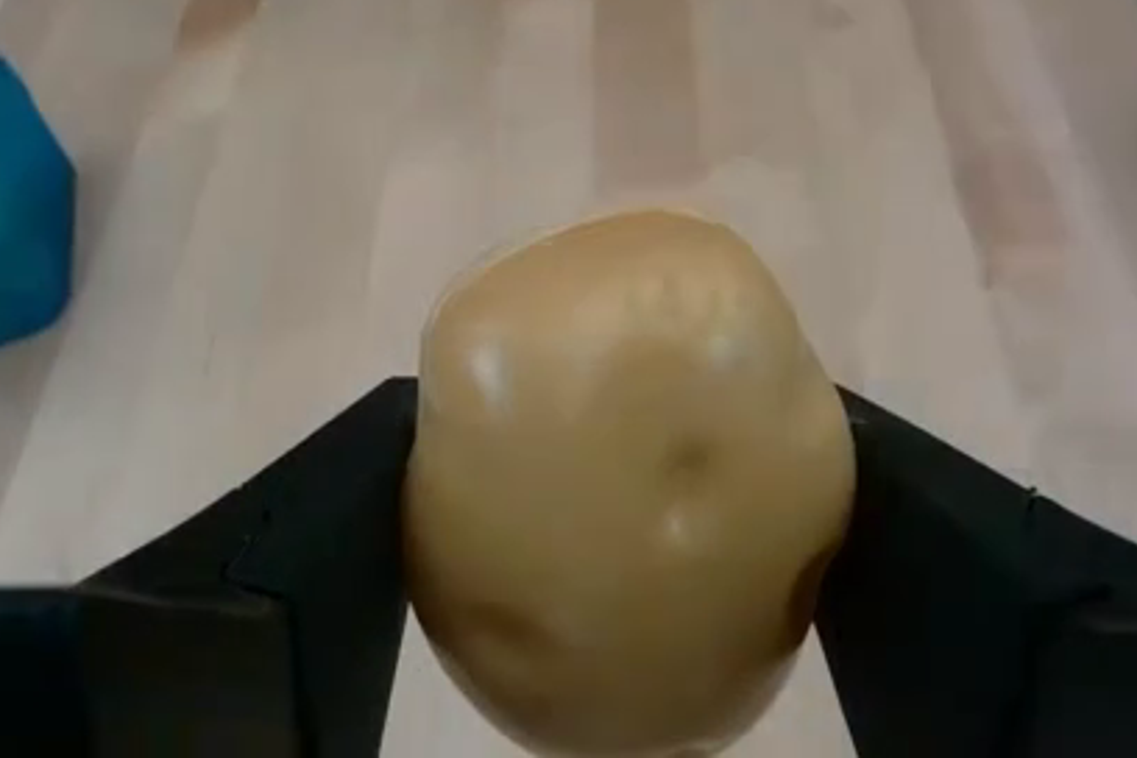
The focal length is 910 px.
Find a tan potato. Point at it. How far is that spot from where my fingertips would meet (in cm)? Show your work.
Where the fingertips would meet: at (577, 424), depth: about 11.0 cm
Tan potato: at (631, 480), depth: about 7.2 cm
Ahead = object depth - fingertip depth = 7.2 - 11.0 = -3.8 cm
Right of the fingertips: about 0.1 cm
Down from the fingertips: about -0.2 cm
Straight-line distance = sqrt(ahead^2 + right^2 + down^2) = sqrt((-3.8)^2 + 0.1^2 + (-0.2)^2) = 3.8 cm
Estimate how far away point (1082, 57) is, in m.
0.362
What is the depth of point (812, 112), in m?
0.373
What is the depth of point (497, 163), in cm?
39.7
